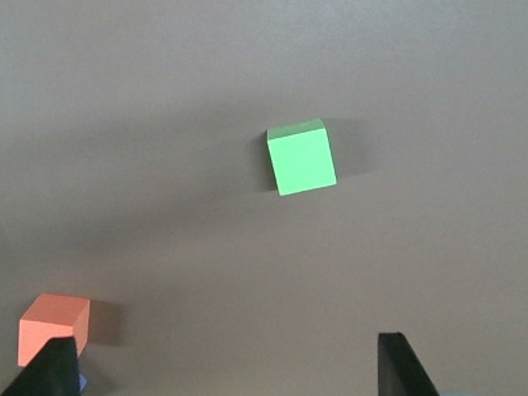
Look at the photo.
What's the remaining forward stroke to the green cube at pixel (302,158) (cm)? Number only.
36.0
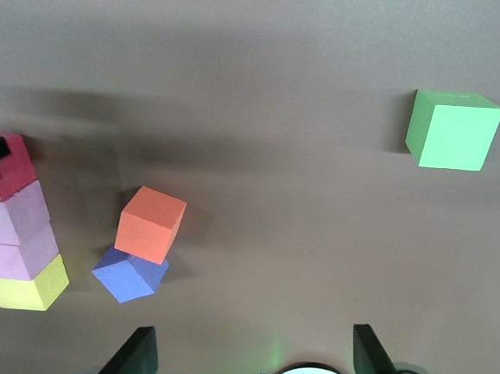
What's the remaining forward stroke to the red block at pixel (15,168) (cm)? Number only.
24.2
